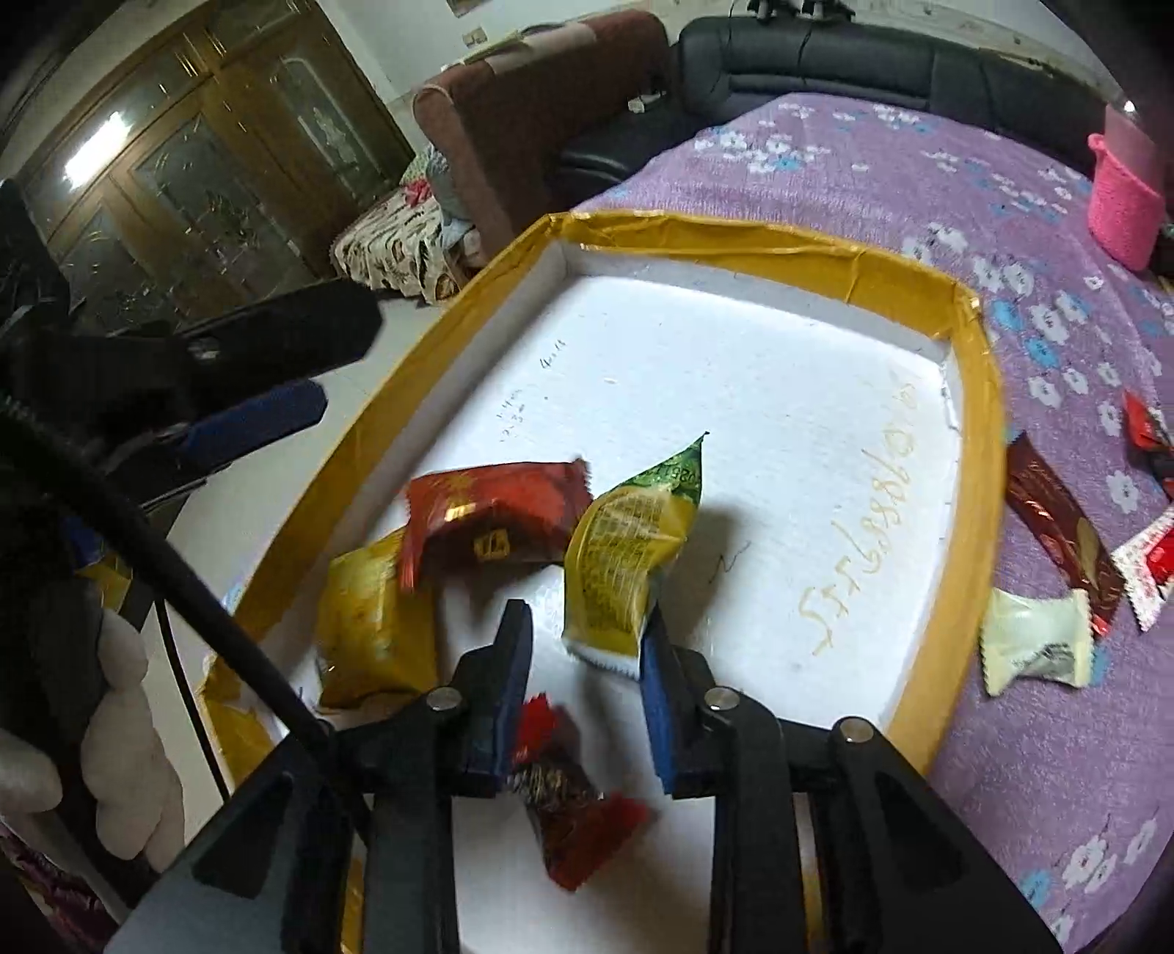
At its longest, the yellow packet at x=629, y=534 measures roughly 5.9cm.
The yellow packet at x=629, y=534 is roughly 2.9cm across.
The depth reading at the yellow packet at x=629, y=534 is 12.1cm.
